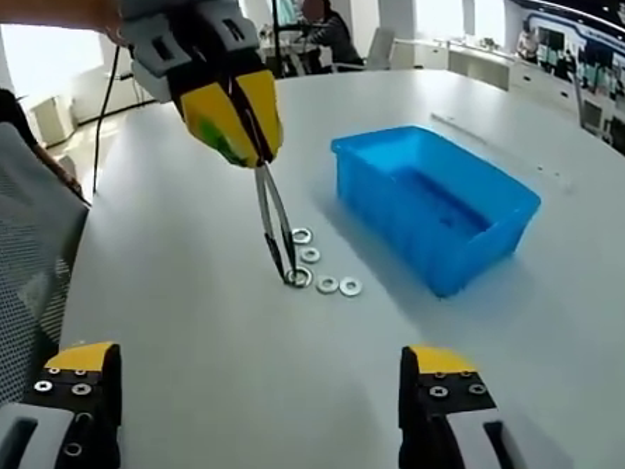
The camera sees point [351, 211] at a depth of 27 cm.
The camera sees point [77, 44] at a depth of 244 cm.
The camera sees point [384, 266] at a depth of 22 cm.
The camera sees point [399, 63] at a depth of 331 cm.
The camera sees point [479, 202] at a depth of 25 cm.
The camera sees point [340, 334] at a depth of 17 cm.
